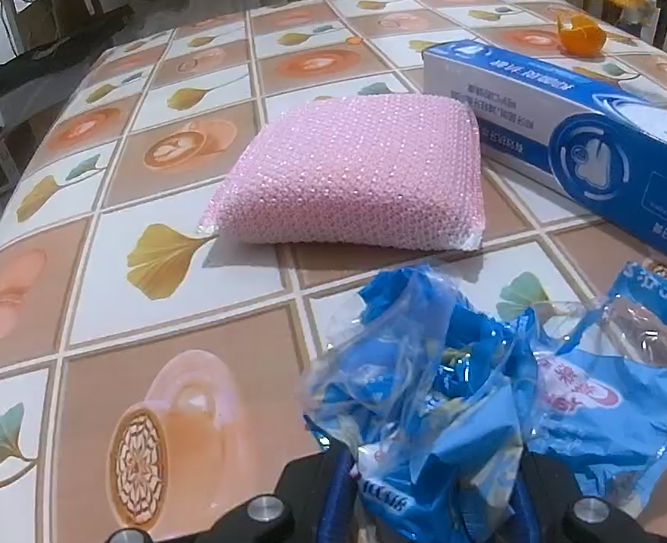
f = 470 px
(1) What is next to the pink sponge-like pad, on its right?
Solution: A blue and white box
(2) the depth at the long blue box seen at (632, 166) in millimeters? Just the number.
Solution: 151
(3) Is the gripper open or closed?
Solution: Partly closed, around an object
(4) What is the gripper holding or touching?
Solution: The gripper is holding a crumpled blue plastic wrapper.
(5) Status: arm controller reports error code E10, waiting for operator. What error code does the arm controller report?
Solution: The arm controller reports error code E10.
